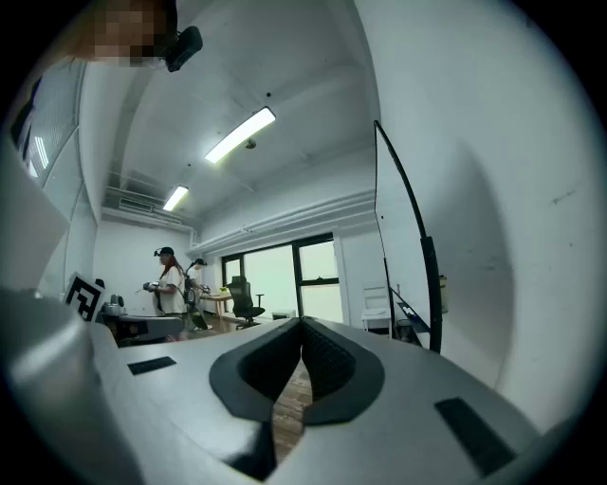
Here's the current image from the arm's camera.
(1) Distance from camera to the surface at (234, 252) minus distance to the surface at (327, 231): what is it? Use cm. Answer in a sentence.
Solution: That's about 107 centimeters.
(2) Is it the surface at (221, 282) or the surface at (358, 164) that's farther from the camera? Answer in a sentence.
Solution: That would be the surface at (221, 282).
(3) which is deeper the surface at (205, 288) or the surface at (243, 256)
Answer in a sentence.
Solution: The surface at (243, 256) lies farther out.
